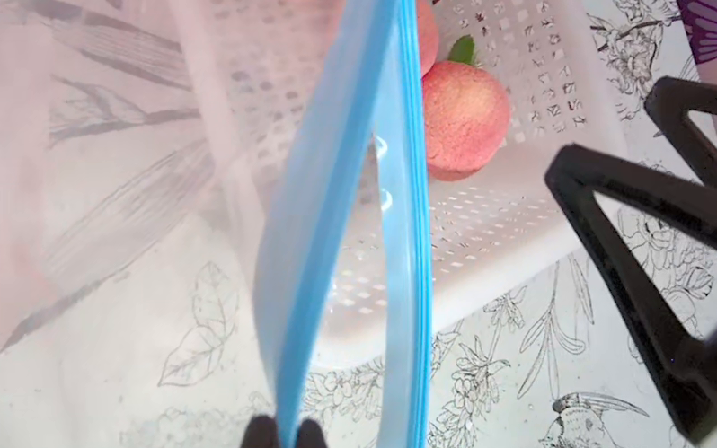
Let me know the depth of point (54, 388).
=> 30.6 cm
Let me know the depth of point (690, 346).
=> 19.2 cm
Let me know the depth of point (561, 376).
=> 50.3 cm
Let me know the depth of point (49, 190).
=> 30.6 cm
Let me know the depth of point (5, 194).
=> 29.4 cm
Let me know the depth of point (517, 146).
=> 44.0 cm
